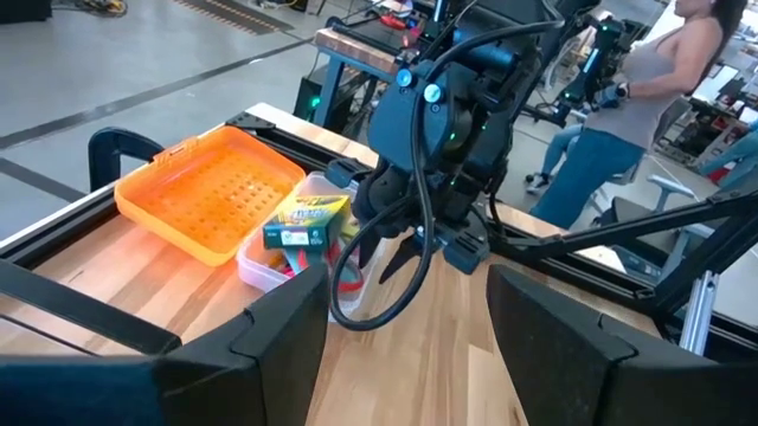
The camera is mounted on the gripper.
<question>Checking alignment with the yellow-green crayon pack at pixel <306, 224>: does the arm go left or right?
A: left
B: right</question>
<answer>A</answer>
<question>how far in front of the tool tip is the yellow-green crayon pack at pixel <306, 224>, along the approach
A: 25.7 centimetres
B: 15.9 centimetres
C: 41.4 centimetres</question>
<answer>A</answer>
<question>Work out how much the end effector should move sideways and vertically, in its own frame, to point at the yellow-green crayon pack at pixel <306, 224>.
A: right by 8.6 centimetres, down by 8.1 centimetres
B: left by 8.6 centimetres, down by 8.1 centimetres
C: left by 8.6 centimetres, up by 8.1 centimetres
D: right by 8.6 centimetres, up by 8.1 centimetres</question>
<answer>B</answer>
